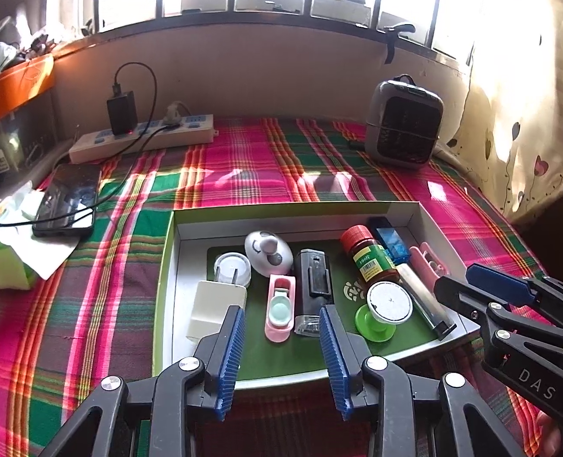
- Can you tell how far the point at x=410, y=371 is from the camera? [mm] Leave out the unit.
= 155
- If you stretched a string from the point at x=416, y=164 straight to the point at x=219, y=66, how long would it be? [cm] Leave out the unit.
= 39.2
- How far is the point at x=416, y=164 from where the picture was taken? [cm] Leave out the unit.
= 38.4
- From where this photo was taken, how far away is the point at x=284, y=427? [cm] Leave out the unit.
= 12.7
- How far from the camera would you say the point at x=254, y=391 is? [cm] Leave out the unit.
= 11.9
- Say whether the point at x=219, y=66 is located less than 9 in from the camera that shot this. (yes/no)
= no
